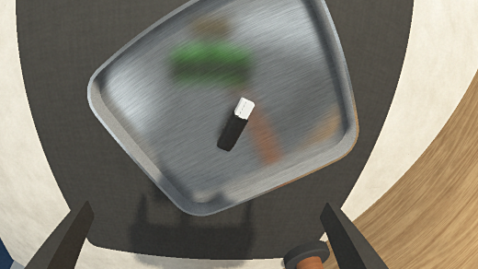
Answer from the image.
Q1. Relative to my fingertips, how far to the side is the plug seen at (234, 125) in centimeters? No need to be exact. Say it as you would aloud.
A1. right: two centimetres

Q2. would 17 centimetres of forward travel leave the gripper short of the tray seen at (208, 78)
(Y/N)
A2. N

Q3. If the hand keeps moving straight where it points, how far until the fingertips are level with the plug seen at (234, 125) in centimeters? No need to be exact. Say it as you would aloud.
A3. ten centimetres

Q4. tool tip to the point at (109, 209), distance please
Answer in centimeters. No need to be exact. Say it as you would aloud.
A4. twenty-three centimetres

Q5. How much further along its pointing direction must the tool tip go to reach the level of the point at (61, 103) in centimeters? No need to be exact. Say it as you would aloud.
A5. twelve centimetres

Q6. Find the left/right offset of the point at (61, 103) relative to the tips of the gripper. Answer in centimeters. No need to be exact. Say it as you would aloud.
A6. left: sixteen centimetres

